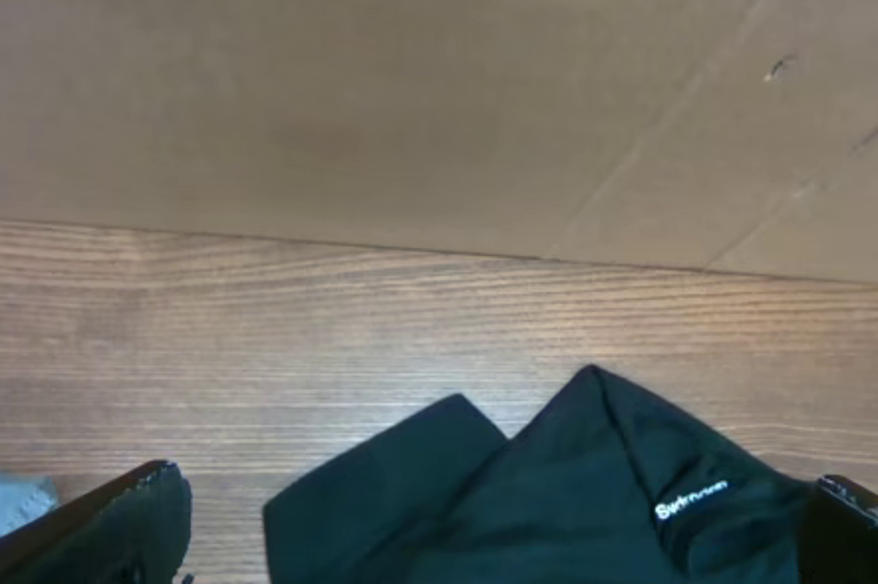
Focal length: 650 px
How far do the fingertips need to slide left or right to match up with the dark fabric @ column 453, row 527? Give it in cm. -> Left 3.0 cm.
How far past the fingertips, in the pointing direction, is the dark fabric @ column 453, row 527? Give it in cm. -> 22.7 cm.
